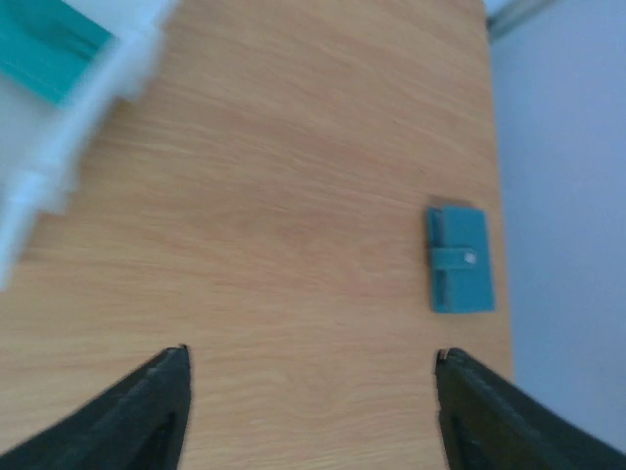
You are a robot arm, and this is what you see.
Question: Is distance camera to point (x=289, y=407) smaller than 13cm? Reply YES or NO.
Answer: NO

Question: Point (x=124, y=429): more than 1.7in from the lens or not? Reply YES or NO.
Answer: YES

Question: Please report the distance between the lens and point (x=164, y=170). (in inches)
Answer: 10.7in

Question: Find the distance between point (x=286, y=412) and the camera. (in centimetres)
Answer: 28.1cm

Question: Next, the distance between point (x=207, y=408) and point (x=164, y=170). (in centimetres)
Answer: 16.6cm

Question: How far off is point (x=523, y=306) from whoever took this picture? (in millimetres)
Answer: 455mm

